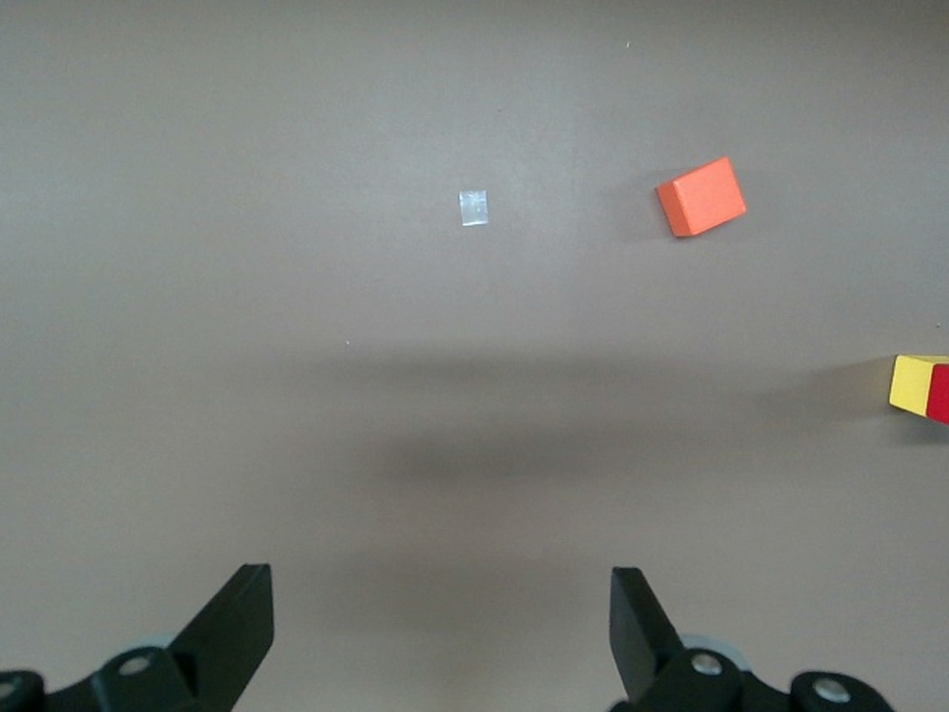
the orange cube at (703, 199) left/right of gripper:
Right
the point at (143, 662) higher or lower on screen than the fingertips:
Lower
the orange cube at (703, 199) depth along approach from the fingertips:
32.5 centimeters
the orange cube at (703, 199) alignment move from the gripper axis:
19.5 centimeters right and 16.9 centimeters up
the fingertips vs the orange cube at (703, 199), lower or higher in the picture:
Lower
